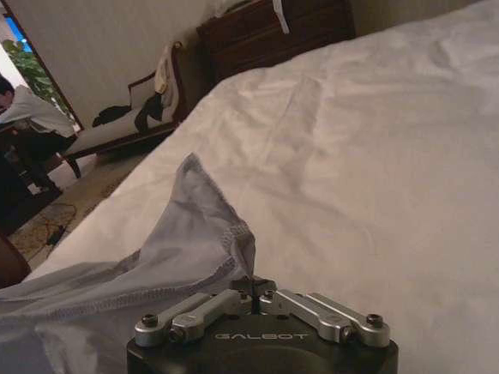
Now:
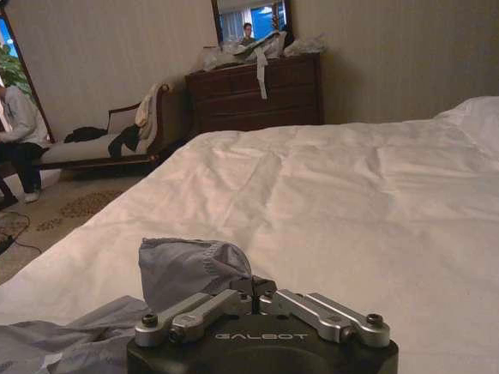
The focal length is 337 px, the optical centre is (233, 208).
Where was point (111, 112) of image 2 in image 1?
[130, 87]
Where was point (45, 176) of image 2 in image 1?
[83, 163]
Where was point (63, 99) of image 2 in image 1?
[82, 83]
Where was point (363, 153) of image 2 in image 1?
[422, 51]
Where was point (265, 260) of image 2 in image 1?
[324, 191]
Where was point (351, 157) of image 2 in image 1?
[408, 58]
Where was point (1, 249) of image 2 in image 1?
[55, 239]
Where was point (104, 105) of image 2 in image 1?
[122, 81]
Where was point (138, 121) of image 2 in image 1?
[158, 88]
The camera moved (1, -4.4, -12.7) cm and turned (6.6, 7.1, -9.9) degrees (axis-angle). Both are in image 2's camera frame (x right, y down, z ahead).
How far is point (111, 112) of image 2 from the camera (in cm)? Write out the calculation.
Same point in image 1: (130, 87)
Lens distortion: small
Corrected for the turn = (130, 87) rotated by (-6.6, -7.1, 9.9) degrees = (107, 106)
Disparity in y = 106 - 112 = -6 px, too small to triangulate
Depth ≈ 386.3 cm
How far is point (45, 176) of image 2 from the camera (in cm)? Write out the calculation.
Same point in image 1: (83, 163)
Lens distortion: small
Corrected for the turn = (83, 163) rotated by (-6.6, -7.1, 9.9) degrees = (40, 170)
Disparity in y = 170 - 176 = -6 px, too small to triangulate
Depth ≈ 422.6 cm
